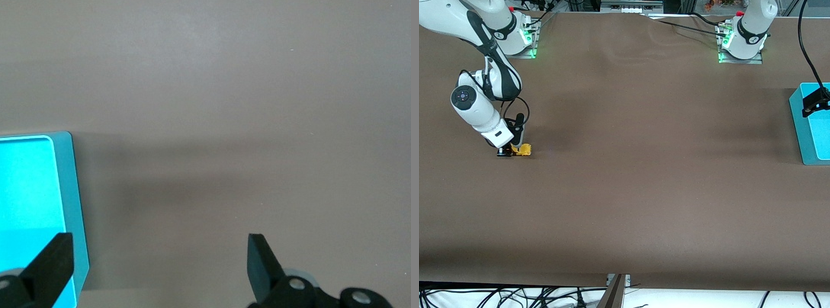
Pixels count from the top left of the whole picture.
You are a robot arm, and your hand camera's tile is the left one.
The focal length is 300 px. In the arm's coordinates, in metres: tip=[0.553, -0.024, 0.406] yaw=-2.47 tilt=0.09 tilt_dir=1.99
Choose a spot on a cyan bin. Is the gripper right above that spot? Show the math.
Cyan bin: pixel (64, 194)
Going straight down, the gripper lands at: (180, 123)
Offset right in the picture ≈ -0.202 m
Offset up in the picture ≈ -0.108 m
Picture right, in the arm's axes = (cos(yaw), sin(yaw)) = (cos(-2.47), sin(-2.47)) = (-0.783, -0.622)
Picture up, in the arm's axes = (-sin(yaw), cos(yaw)) = (0.622, -0.783)
Move = offset right × picture right + offset up × picture up = -0.202 × (-0.783, -0.622) + (-0.108) × (0.622, -0.783) = (0.091, 0.210) m
Goal = tip + move = (0.553, -0.024) + (0.091, 0.210) = (0.644, 0.186) m
Length of the move = √(0.091² + 0.210²) = 0.229 m
Lined up (within 0.02 m)? 0.229 ≥ 0.02, so no
